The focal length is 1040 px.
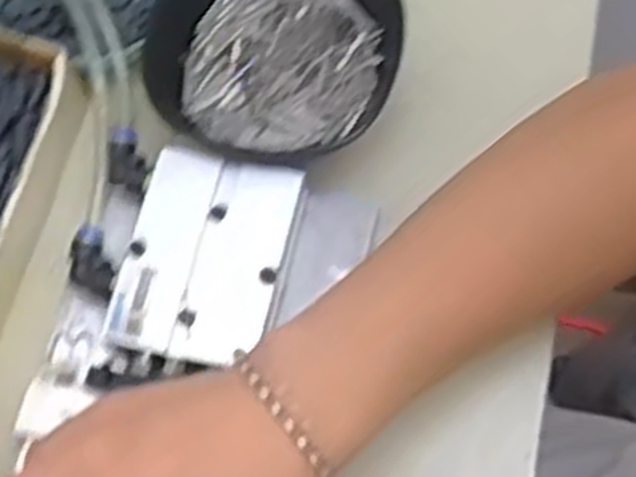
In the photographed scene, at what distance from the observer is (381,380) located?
1.185 feet

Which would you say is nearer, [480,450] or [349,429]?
[349,429]

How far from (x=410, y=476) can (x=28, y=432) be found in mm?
148

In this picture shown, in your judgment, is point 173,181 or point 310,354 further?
point 173,181

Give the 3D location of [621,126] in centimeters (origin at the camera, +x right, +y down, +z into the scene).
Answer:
(11.3, -4.2, 38.2)

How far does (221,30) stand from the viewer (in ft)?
1.549

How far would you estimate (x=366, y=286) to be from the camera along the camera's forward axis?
14.60 inches

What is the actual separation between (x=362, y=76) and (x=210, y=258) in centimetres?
10.4

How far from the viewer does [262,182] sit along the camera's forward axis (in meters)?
0.432

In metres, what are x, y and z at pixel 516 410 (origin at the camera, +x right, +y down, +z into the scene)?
(0.079, 0.068, 0.418)

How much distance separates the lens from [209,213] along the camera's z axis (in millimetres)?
431

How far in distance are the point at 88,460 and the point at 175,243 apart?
0.101 metres

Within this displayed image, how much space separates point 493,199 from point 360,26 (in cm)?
12.6

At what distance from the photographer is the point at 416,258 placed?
379 mm

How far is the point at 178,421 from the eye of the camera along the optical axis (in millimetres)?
355

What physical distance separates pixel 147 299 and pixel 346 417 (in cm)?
10.6

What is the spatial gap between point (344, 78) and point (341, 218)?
62mm

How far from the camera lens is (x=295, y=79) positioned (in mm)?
456

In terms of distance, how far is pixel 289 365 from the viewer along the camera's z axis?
354 mm

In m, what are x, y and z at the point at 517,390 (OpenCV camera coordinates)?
(0.080, 0.060, 0.420)
